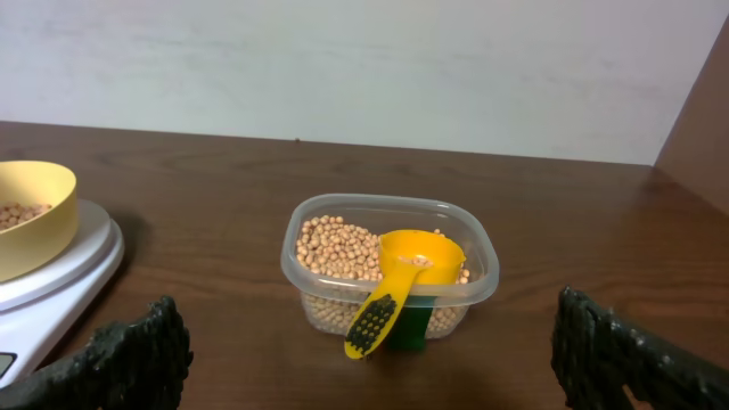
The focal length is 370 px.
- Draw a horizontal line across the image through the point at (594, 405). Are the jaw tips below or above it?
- above
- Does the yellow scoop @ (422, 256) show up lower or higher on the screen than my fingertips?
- higher
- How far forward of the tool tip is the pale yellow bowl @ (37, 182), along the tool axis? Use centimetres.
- 21.4 centimetres
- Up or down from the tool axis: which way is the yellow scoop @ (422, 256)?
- down
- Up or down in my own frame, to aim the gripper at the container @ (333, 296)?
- down
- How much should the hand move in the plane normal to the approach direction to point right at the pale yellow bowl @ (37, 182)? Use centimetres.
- 27.4 centimetres left, then 4.1 centimetres down
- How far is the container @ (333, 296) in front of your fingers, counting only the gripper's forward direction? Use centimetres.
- 11.9 centimetres
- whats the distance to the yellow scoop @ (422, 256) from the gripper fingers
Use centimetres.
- 21.9 centimetres
